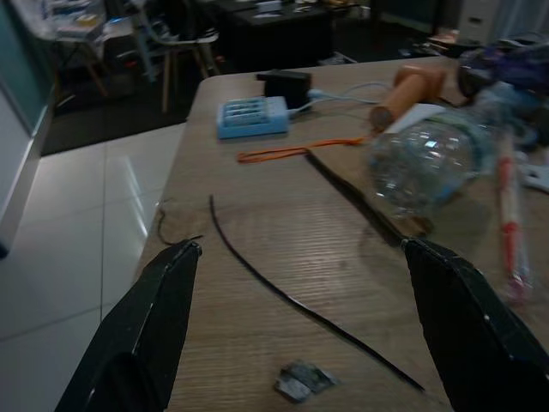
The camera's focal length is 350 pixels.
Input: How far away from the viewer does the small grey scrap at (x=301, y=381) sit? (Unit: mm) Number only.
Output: 183
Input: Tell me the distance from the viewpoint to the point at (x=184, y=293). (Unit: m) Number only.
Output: 0.093
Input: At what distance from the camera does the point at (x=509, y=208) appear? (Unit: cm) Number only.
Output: 26.8
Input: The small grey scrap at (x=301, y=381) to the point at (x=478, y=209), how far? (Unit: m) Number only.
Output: 0.194
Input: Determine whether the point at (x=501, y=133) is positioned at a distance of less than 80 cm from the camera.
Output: yes
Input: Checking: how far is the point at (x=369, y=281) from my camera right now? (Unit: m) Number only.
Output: 0.232
